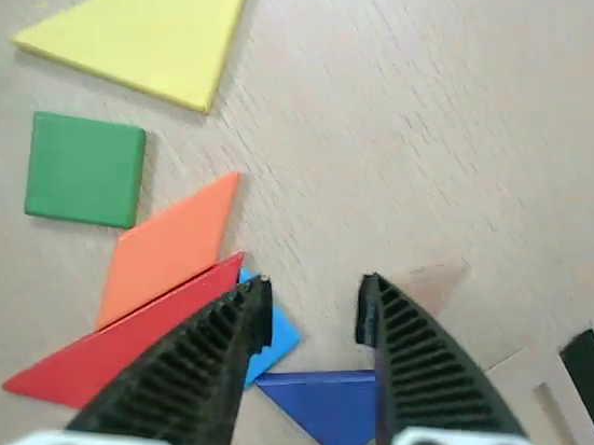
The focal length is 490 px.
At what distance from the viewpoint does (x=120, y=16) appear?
7.18 inches

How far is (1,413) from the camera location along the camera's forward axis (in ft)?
0.603

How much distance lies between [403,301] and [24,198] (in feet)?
0.471

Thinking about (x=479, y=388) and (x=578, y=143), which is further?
(x=578, y=143)

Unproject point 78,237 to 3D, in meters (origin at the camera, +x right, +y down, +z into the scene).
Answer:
(-0.082, 0.006, 0.183)

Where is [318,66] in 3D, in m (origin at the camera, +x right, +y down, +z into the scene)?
(0.008, -0.060, 0.189)

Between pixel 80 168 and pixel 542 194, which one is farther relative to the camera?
pixel 542 194

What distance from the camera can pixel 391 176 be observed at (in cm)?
19.3

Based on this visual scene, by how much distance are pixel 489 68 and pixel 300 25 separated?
0.079 metres

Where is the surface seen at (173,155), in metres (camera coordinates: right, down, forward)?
(-0.047, -0.025, 0.186)

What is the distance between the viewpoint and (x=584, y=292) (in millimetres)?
204

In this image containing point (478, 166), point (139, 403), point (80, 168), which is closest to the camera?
point (139, 403)

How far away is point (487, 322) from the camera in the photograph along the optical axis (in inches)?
7.88

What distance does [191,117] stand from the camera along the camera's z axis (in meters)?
0.186

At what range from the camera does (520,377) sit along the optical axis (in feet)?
0.660

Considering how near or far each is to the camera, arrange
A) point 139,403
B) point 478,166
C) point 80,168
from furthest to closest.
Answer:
point 478,166, point 80,168, point 139,403

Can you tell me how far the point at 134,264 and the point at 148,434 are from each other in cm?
10.9

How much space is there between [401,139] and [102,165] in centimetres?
11.3

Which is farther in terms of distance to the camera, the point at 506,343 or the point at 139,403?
the point at 506,343

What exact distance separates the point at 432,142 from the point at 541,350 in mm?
97

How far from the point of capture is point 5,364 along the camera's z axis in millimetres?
183

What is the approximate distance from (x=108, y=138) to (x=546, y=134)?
170 mm

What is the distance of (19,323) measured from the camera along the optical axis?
0.600ft
